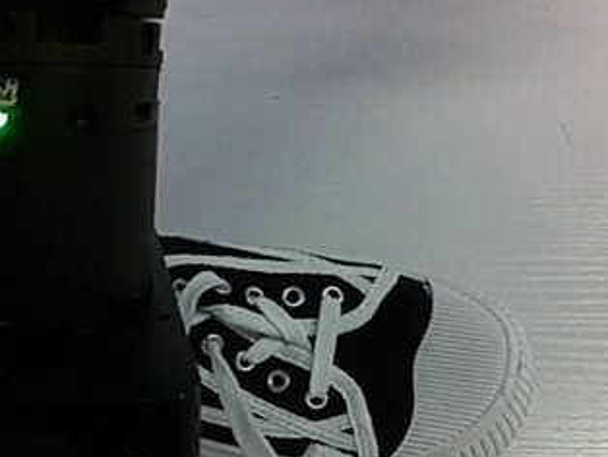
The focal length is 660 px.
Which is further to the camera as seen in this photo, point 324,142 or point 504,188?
point 324,142

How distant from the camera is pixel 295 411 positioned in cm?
24.0

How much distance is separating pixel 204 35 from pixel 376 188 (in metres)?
0.161

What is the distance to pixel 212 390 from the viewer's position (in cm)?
24.0

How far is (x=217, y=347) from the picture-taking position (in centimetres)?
23.9

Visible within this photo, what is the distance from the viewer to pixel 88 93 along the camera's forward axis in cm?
9.9

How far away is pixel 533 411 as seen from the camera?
0.270 metres

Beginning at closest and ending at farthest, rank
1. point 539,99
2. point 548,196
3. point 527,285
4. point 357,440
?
point 357,440 → point 527,285 → point 548,196 → point 539,99

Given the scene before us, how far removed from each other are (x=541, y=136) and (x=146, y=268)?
27.7 cm

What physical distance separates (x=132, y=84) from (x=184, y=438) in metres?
0.058

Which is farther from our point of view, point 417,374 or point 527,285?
point 527,285

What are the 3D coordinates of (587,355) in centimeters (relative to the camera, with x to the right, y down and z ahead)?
(12.9, 5.7, 27.9)

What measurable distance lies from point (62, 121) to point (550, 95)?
1.039ft

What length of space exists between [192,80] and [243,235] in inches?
4.55

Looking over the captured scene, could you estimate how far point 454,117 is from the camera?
1.157ft

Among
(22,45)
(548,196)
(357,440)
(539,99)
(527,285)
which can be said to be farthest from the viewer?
(539,99)

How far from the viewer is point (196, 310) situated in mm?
237

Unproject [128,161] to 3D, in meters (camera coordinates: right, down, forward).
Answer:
(-0.030, -0.011, 0.109)

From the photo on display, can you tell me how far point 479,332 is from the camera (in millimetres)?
249

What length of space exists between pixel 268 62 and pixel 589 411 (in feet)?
0.862

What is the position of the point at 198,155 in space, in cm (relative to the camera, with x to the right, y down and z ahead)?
(-5.8, -4.0, 35.9)

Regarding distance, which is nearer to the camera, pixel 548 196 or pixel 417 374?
pixel 417 374

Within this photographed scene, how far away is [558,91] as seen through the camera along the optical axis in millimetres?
354
